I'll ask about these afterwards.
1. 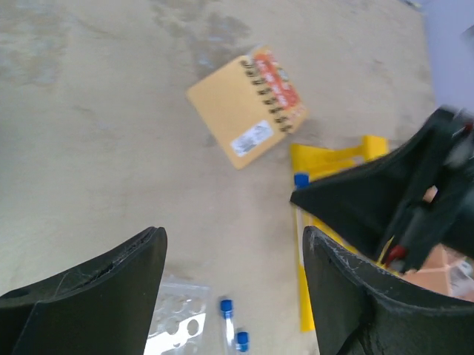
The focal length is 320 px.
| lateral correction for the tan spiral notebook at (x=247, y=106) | 5 mm to the right |
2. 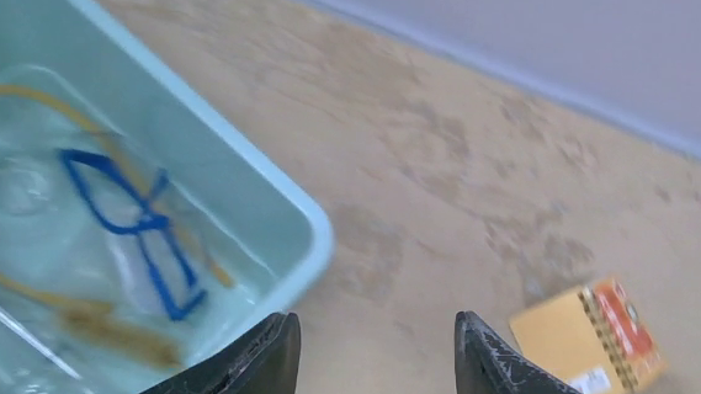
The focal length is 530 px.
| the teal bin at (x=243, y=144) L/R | left |
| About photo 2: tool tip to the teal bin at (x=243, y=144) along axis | 168 mm |
